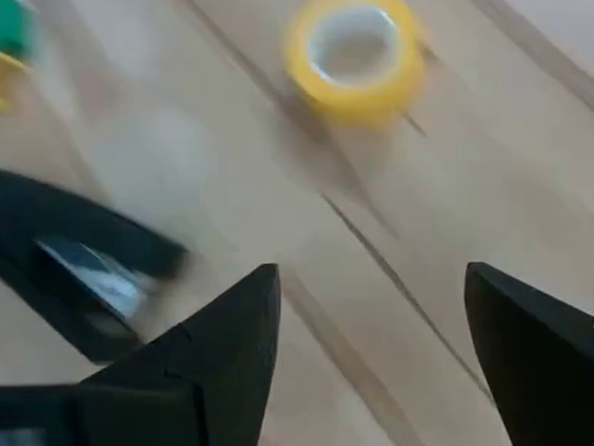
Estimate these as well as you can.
Question: For this image, determine the depth of the yellow tape roll near column 353, row 43.
[A] 234mm
[B] 131mm
[C] 753mm
[D] 420mm
Answer: A

Question: Camera-to-pixel column 469, row 388 range?
[A] 396mm
[B] 197mm
Answer: B

Question: Does pixel column 91, row 69 or pixel column 560, row 7 sit farther from the camera?
[A] pixel column 560, row 7
[B] pixel column 91, row 69
Answer: B

Question: Pixel column 27, row 438 or pixel column 365, row 411: which one is farther away from the camera?
[A] pixel column 365, row 411
[B] pixel column 27, row 438
Answer: A

Question: Compute the depth of pixel column 191, row 96 in camera coordinates.
[A] 254mm
[B] 364mm
Answer: A

